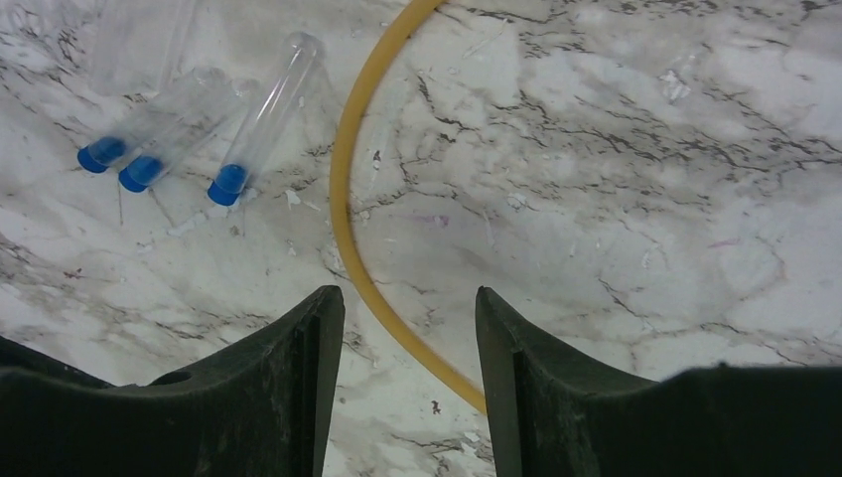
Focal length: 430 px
In gripper-forward terms, how far away is the tan rubber tube from the tips (inches)?
Answer:
3
